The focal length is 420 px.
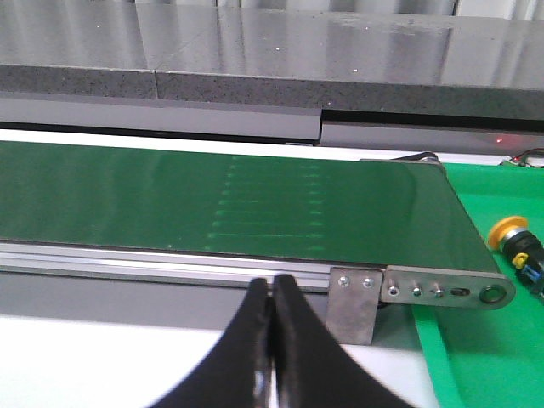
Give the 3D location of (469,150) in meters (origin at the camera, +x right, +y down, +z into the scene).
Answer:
(0.273, -0.059, 0.575)

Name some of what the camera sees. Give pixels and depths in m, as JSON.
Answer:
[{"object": "metal bracket", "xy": [356, 302], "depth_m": 0.280}, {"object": "button", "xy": [512, 232], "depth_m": 0.369}, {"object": "green conveyor belt", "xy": [255, 205], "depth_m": 0.326}, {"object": "green tray", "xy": [477, 356], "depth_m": 0.290}]

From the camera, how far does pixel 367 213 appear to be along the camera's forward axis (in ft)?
1.046

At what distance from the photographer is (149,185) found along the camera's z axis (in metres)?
0.347

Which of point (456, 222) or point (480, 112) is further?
point (480, 112)

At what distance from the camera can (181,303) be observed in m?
0.329

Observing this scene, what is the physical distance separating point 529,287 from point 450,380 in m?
0.149

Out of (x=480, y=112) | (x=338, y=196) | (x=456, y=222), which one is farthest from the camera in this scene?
(x=480, y=112)

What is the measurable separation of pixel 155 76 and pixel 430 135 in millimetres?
374

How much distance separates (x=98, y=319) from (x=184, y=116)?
1.097 ft

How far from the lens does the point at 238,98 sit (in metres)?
0.550

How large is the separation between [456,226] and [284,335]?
0.261 meters

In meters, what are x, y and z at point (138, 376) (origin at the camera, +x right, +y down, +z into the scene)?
(-0.086, 0.120, 0.279)

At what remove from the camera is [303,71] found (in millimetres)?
559

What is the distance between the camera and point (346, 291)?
0.907ft

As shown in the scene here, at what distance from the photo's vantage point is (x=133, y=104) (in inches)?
22.87

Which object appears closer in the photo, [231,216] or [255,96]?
[231,216]

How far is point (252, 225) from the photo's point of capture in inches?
11.95
